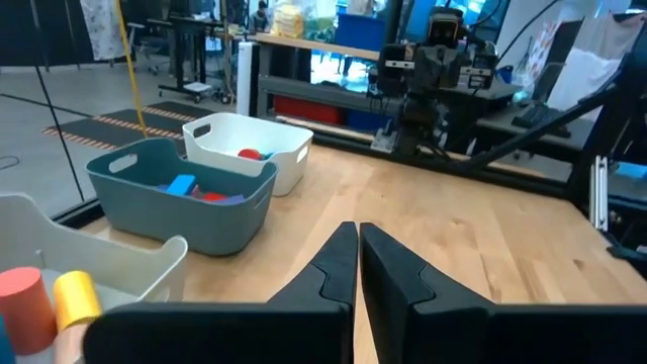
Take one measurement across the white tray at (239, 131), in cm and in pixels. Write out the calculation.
Physical size ≈ 20.0 cm
Opposite edges: (184, 138), (305, 165)
Size in the image = √((305 − 184)² + (165 − 138)²) = 124 px
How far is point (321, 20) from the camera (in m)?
2.63
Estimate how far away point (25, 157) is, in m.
2.30
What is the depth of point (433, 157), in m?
0.77
